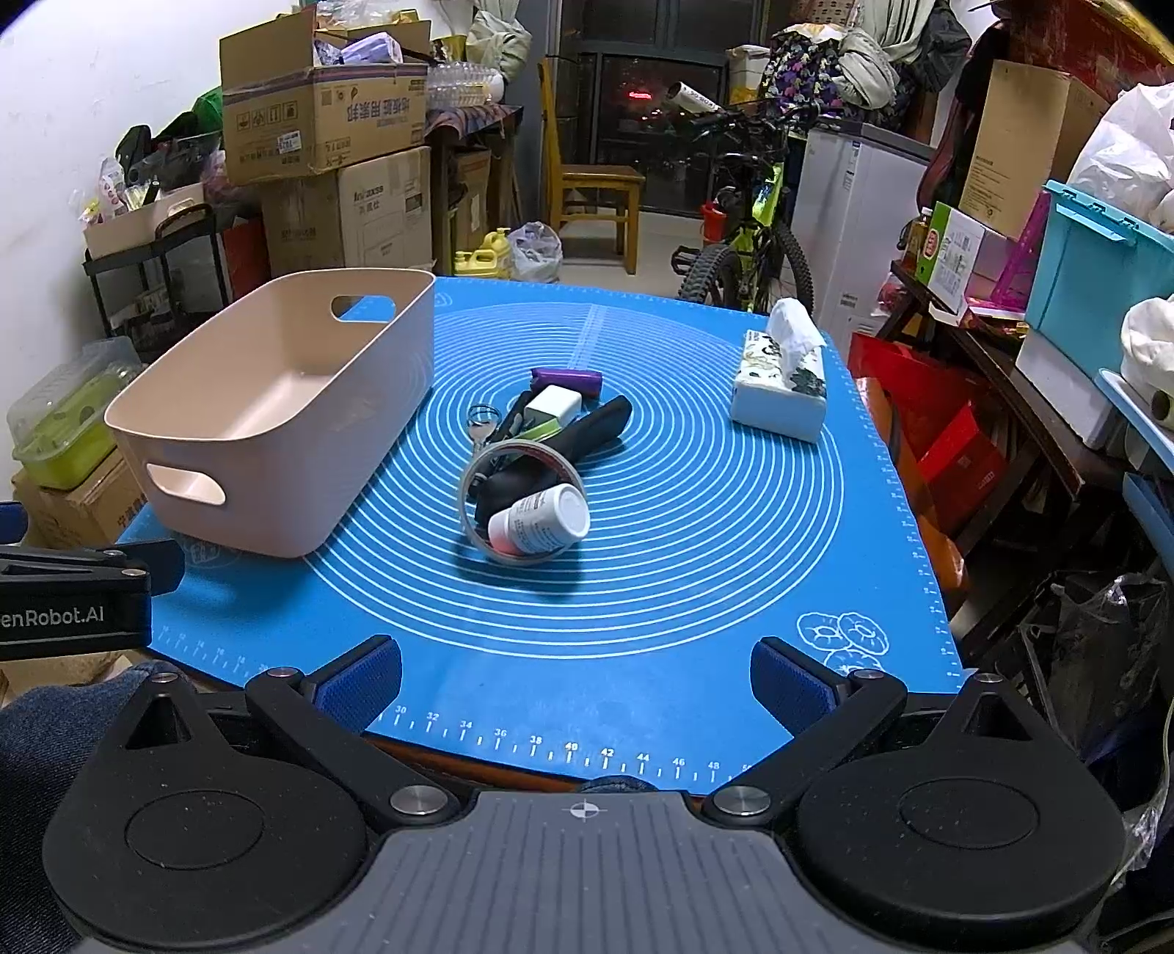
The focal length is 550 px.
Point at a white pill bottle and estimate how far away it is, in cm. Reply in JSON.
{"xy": [541, 523], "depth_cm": 33.9}
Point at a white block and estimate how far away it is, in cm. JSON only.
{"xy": [555, 406], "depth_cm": 48.8}
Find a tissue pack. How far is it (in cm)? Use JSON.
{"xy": [782, 386], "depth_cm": 48.6}
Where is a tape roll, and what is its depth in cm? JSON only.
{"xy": [470, 507], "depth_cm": 38.2}
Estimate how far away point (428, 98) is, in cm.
106.7
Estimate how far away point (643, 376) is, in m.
0.581
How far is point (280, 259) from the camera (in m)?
1.050
